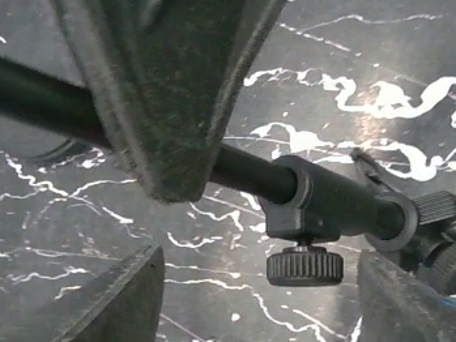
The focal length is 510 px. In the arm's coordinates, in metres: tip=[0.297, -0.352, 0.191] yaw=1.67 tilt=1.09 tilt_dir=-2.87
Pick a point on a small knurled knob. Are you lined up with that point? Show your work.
Small knurled knob: at (297, 266)
Going straight down, the gripper lands at: (260, 261)
Error right in the image ≈ 0.012 m
Error up in the image ≈ -0.002 m
Image right, in the arm's axes = (cos(yaw), sin(yaw)) = (cos(1.67), sin(1.67)) = (-0.099, 0.995)
Image up, in the arm's axes = (-sin(yaw), cos(yaw)) = (-0.995, -0.099)
Move = error right · image right + error up · image up = 0.012 · (-0.099, 0.995) + (-0.002) · (-0.995, -0.099) = (0.001, 0.012) m
Goal = tip + move = (0.297, -0.352) + (0.001, 0.012) = (0.298, -0.340) m
Length of the move = √(0.001² + 0.012²) = 0.012 m
Lined up (within 0.02 m)? 0.012 < 0.02, so yes
